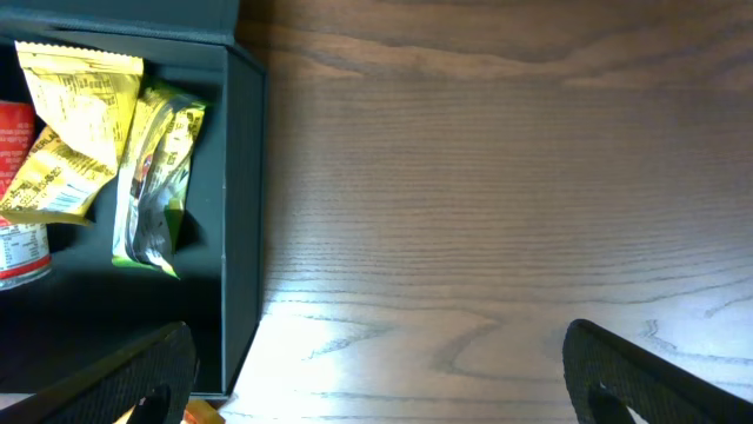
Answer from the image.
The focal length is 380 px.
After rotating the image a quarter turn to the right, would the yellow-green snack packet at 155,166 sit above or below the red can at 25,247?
below
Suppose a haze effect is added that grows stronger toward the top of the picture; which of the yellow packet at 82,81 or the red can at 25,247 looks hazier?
the yellow packet
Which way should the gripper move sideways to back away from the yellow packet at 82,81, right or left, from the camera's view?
right
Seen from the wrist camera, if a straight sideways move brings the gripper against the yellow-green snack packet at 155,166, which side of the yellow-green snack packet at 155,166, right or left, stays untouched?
left
